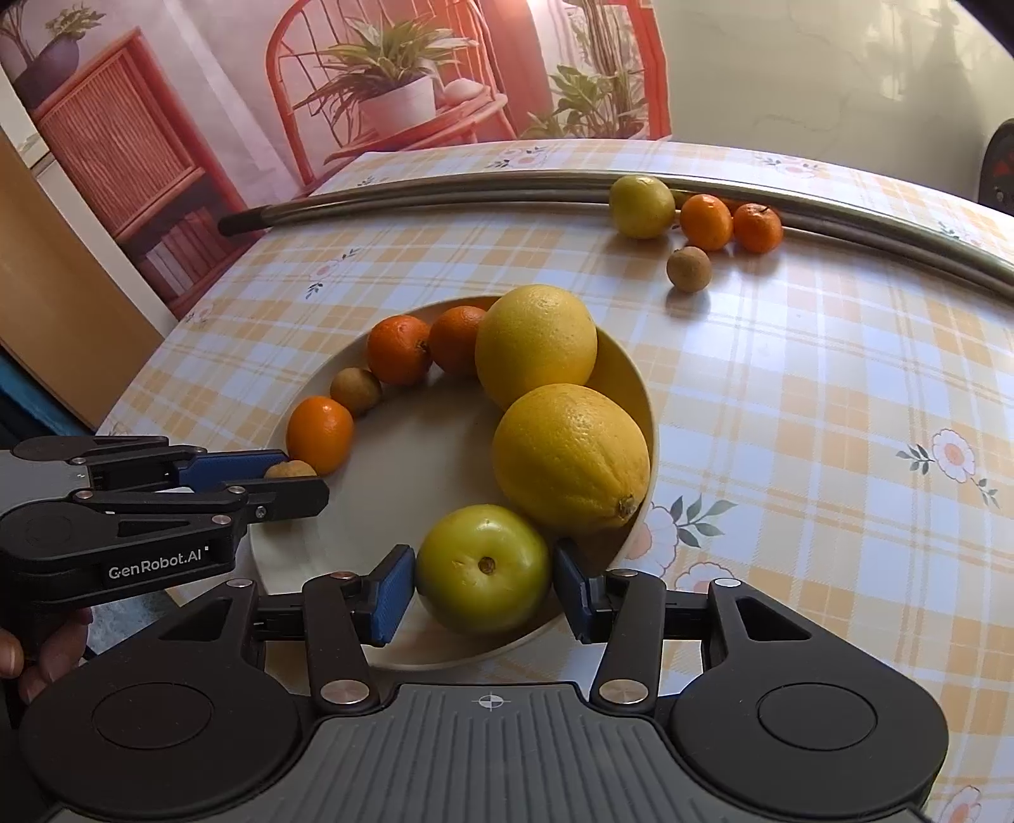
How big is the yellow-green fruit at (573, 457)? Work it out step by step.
Actual size ≈ 5.0 cm
Endpoints: (531, 516), (613, 402)
Size in the image = √((613 − 531)² + (516 − 402)²) = 140 px
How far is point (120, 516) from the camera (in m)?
0.121
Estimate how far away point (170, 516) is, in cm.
13.5
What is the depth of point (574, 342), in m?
0.195
